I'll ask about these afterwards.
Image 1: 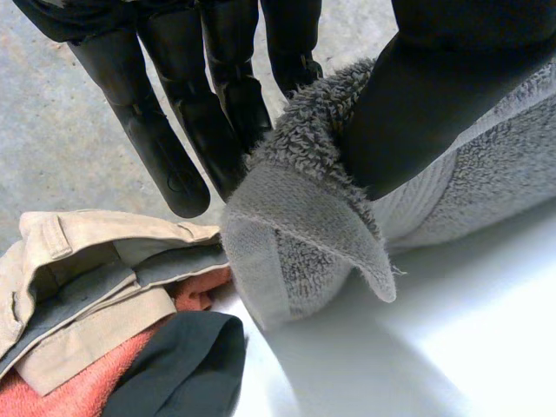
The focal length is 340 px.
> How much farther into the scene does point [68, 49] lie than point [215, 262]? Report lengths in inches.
7.3
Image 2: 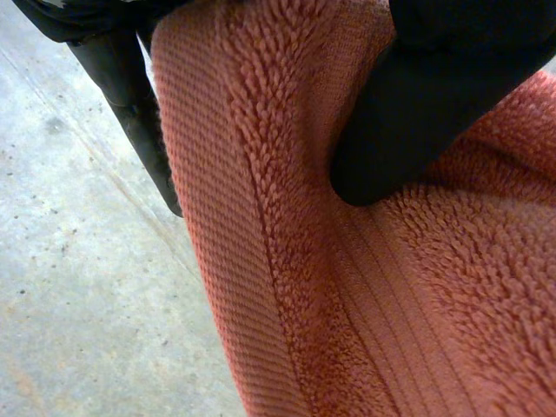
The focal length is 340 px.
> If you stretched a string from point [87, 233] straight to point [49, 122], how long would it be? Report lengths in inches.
11.8
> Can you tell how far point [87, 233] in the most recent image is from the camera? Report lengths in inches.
28.1
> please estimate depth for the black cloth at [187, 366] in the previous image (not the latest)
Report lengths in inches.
9.5
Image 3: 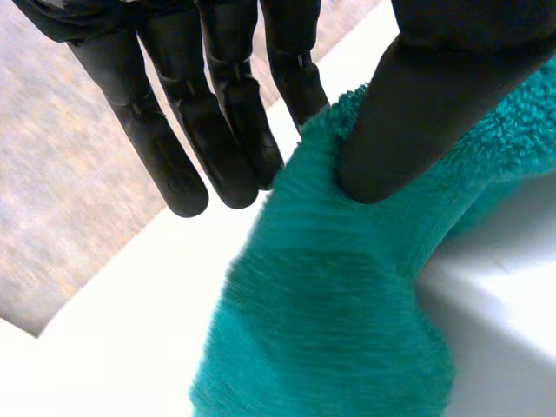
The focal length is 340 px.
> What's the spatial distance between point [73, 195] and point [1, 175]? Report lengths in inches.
3.7
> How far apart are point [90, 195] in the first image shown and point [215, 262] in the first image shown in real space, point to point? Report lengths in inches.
13.6
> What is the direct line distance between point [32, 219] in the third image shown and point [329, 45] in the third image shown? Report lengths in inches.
23.3
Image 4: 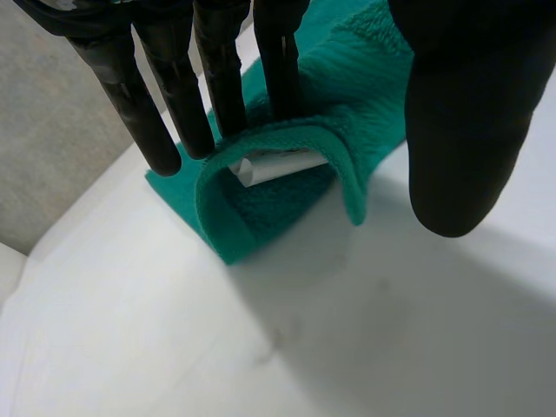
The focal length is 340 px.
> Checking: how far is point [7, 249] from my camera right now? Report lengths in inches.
22.0
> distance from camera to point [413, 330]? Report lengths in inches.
4.5
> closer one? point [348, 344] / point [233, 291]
point [348, 344]
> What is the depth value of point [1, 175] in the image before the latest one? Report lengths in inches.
19.4
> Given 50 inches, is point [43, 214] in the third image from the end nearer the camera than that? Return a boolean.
True
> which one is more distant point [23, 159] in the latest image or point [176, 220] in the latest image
point [23, 159] in the latest image
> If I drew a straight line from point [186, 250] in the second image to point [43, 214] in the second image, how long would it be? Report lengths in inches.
12.0
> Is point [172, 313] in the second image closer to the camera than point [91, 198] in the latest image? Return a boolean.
False
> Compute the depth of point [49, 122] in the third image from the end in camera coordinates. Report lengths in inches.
31.3
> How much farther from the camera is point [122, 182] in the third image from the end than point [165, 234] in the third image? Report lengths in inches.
11.8
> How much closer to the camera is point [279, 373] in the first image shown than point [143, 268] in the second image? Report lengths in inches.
18.6
